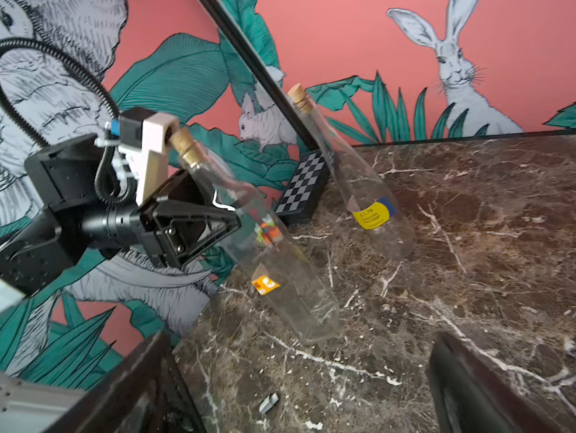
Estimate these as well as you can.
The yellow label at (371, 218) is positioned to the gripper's right.
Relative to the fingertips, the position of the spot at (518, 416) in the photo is lower.
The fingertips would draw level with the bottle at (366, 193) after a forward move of 13.2 inches.
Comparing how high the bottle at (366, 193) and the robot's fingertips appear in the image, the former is higher.
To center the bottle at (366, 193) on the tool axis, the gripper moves 4.1 inches right and 5.3 inches down.
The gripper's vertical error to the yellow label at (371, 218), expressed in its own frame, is 7.0 inches down.
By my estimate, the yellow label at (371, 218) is 18.6 inches from the camera.
